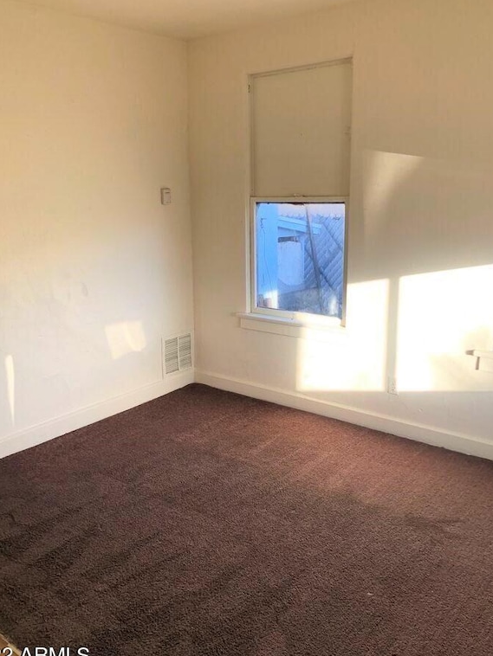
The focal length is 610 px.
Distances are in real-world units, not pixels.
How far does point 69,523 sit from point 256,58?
10.7 ft

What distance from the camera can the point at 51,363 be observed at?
3996 millimetres

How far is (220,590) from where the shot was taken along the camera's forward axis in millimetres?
2561

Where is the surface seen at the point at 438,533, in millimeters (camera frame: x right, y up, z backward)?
(922, -986, -2943)

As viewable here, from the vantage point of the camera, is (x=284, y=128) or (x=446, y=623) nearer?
(x=446, y=623)

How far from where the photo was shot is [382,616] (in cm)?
241

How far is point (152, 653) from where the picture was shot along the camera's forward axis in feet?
7.32

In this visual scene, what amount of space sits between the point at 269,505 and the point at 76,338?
5.89 ft

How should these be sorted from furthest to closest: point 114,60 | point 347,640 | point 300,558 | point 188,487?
point 114,60
point 188,487
point 300,558
point 347,640

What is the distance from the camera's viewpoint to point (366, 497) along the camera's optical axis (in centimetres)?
328

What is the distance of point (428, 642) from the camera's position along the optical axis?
228 cm

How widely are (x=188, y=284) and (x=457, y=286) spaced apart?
219cm

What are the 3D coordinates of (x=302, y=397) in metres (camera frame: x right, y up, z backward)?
(0.41, -0.51, -4.50)

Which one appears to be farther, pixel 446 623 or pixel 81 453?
pixel 81 453

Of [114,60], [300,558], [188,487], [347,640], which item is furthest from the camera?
[114,60]

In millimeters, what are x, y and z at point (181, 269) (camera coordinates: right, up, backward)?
(-522, 470, -4879)

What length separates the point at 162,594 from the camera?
2.53 m

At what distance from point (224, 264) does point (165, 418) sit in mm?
1277

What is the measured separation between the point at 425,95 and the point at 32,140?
237 cm

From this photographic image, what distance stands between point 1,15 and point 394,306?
9.56 feet

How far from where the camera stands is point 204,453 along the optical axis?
3.83m

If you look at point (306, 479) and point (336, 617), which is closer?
point (336, 617)

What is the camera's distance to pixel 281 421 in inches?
169
